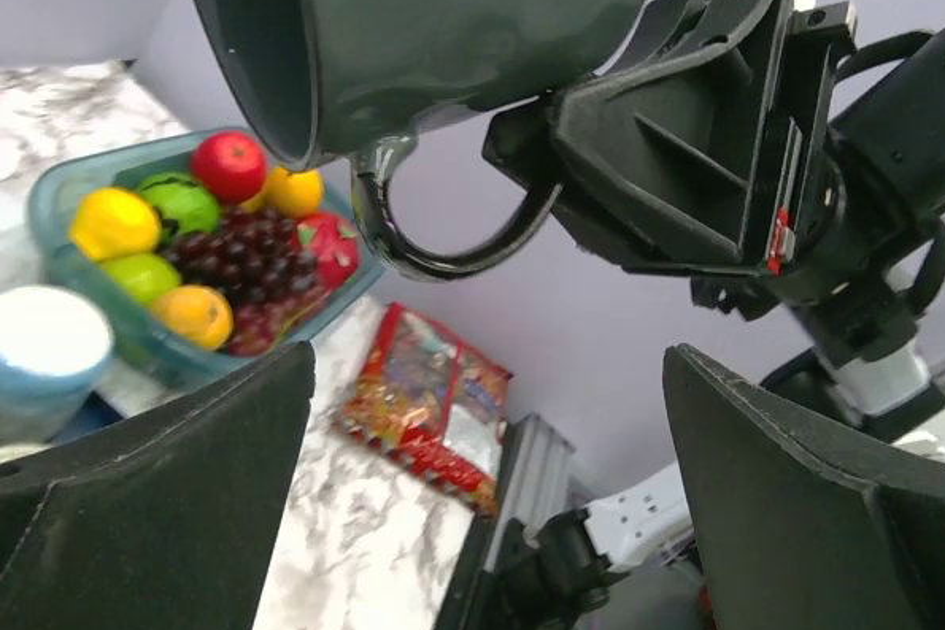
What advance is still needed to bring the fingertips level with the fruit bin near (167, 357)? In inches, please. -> About 7 inches
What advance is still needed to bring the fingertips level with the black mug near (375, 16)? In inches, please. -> About 1 inch
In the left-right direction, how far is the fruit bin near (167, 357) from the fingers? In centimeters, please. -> 26 centimeters to the left
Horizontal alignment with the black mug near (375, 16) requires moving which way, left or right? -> Left
